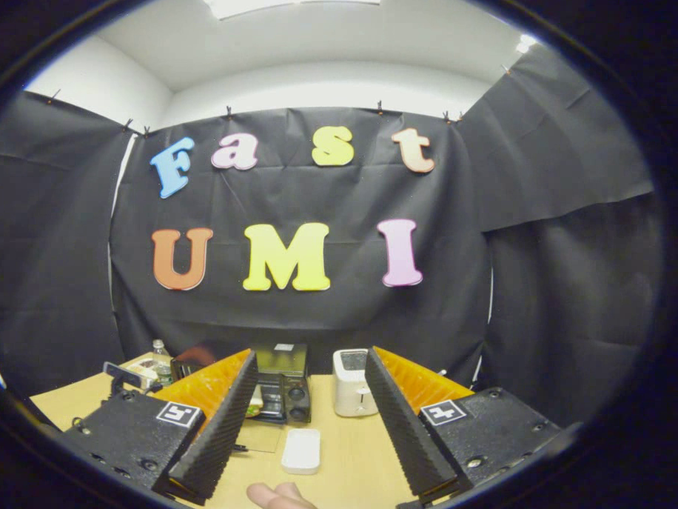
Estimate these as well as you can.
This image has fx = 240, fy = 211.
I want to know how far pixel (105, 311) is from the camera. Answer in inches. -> 27.0 in.
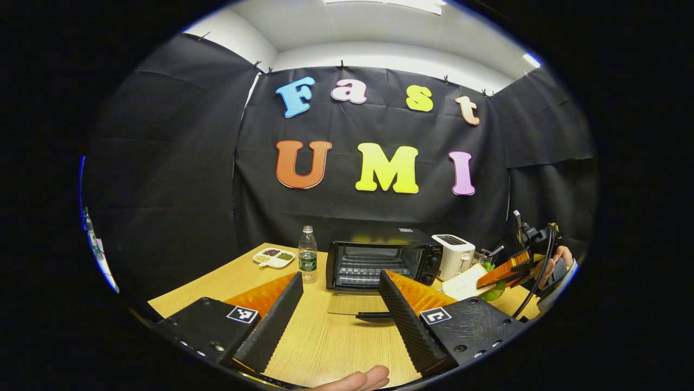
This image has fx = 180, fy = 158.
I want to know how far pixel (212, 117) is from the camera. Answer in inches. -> 25.1 in.
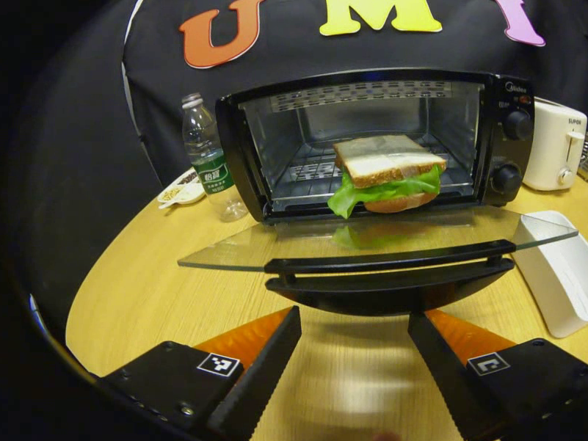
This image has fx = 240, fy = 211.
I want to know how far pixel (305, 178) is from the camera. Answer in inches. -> 12.4 in.
